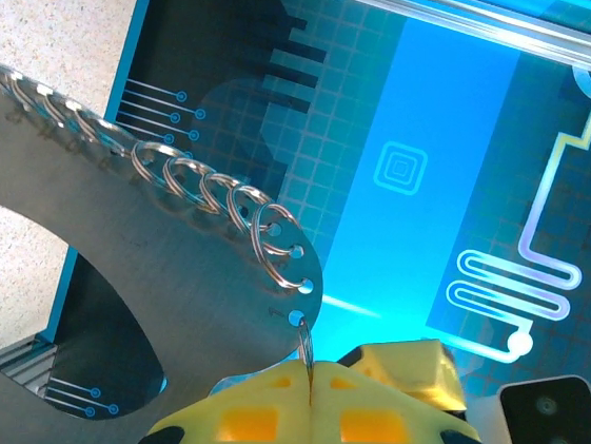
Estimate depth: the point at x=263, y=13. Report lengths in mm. 678 mm
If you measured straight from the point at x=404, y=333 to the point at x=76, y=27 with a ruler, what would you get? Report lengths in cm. 65 cm
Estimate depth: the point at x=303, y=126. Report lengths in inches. 27 in
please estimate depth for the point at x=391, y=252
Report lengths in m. 0.67 m
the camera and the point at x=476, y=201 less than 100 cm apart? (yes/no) Yes
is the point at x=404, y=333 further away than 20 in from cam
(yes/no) Yes
